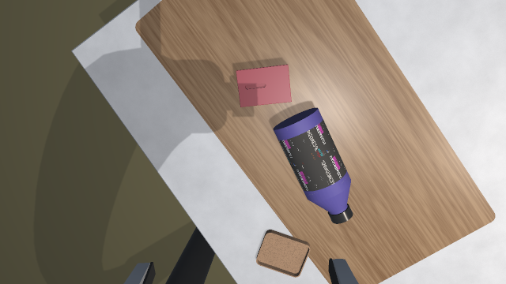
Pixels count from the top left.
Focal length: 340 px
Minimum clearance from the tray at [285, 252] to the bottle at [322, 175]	61 millimetres
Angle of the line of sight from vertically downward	14°
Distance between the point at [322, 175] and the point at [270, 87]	125 millimetres
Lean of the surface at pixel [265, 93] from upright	90°
